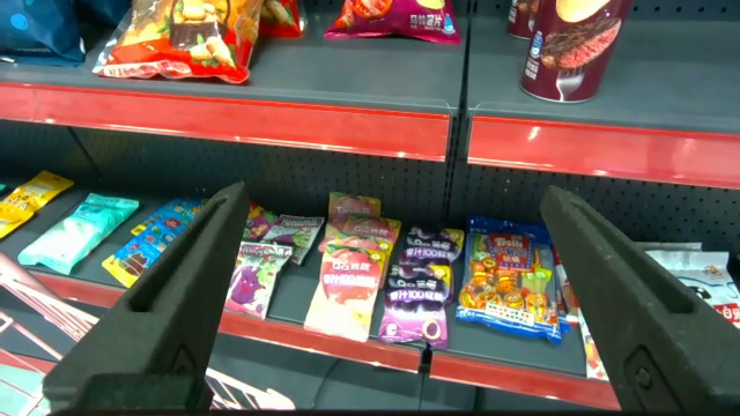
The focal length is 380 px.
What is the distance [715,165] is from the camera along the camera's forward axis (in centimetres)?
28.2

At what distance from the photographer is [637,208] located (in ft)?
2.221

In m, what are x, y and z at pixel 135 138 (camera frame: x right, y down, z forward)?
(-0.494, -0.162, 0.790)

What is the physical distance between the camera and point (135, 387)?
6.2 centimetres

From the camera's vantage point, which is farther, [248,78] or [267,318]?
[267,318]

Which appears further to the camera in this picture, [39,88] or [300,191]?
[300,191]

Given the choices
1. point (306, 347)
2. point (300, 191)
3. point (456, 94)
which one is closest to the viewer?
point (456, 94)

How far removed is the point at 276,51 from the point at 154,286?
42.3cm

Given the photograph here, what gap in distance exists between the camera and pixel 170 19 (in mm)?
388

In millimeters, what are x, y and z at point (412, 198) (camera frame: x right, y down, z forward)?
(85, -33, 762)

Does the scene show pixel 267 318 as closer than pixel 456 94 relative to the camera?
No

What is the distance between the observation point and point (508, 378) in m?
0.573

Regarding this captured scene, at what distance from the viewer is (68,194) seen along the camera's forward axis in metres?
0.926

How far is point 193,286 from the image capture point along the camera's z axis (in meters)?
0.087

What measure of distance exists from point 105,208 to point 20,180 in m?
0.320

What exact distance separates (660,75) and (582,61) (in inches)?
4.55

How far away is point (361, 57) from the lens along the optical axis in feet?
1.384

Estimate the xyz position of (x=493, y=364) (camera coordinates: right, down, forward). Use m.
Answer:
(0.186, 0.227, 0.569)

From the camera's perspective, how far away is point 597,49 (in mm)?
293

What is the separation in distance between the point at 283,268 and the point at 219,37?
42.5 cm

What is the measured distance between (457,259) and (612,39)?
18.16 inches

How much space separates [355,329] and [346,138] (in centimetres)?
37.1

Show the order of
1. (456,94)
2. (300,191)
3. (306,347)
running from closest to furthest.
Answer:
1. (456,94)
2. (306,347)
3. (300,191)
